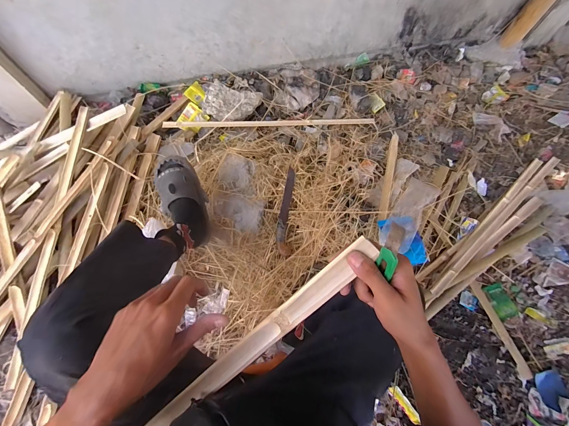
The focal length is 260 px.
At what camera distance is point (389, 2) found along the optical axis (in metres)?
1.09

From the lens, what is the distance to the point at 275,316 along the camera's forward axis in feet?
1.11

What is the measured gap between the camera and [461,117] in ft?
4.01

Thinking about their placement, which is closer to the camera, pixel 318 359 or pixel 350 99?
pixel 318 359

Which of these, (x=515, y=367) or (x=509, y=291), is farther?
(x=509, y=291)

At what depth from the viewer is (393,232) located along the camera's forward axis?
2.993 feet

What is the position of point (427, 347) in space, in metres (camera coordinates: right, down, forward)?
(0.166, 0.156, 0.305)

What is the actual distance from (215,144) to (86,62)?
0.55 m

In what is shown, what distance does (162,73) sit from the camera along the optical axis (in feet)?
3.66

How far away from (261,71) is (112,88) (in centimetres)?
63.6

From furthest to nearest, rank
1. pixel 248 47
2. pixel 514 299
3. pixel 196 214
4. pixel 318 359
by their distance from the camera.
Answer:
pixel 248 47, pixel 514 299, pixel 196 214, pixel 318 359

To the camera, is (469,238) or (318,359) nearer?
(318,359)

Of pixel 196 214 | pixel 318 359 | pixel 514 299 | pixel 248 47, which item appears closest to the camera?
pixel 318 359

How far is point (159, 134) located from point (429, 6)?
1.27 m

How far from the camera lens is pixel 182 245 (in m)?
0.69

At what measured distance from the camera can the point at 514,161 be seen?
3.659 ft

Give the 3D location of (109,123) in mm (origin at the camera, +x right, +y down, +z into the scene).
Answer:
(-652, -334, 987)

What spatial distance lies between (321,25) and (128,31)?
74.7 centimetres

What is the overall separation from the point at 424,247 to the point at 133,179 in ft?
3.46

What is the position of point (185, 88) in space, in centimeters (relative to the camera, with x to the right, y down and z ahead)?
(-45.0, -56.6, 120.2)

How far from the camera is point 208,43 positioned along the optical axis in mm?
1054

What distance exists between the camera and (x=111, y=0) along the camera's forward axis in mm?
858

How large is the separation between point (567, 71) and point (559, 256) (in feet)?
3.31
